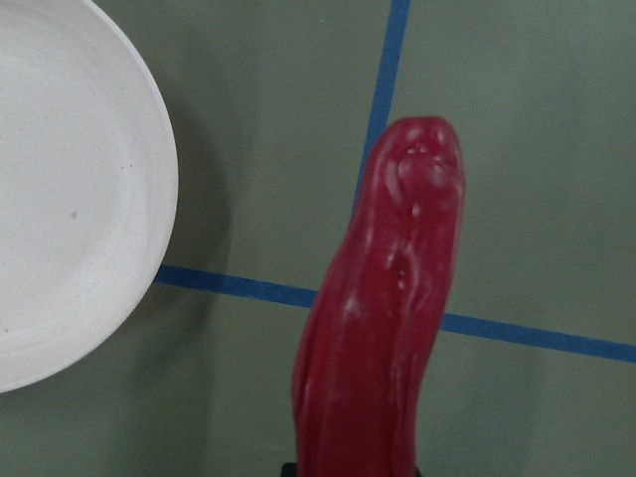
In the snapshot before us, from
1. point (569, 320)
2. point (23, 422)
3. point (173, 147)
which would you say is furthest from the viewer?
point (569, 320)

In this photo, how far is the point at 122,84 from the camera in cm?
22.0

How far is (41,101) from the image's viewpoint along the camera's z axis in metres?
0.224

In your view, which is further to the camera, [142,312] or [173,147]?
[142,312]

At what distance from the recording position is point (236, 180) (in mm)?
237

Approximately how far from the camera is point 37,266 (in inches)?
8.92

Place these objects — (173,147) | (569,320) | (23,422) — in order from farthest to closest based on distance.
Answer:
(569,320)
(23,422)
(173,147)

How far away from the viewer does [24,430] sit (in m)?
0.234

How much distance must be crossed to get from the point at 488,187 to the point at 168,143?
0.166 metres

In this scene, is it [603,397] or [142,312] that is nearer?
[142,312]

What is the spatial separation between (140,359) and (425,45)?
0.727 feet

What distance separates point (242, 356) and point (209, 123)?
12.1cm

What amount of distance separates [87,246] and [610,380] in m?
0.293

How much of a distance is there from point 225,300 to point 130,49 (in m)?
0.127

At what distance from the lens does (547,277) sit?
0.255 metres

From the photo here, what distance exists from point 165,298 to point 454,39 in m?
0.204

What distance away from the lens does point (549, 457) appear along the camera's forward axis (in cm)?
26.1

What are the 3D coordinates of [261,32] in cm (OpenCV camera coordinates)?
(-2.9, -10.6, 23.5)

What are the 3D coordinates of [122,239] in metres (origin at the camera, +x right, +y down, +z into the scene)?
(-0.096, 0.000, 0.227)

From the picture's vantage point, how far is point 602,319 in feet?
0.852

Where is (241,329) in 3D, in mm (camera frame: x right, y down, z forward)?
(-40, 46, 241)

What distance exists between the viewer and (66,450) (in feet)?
0.773
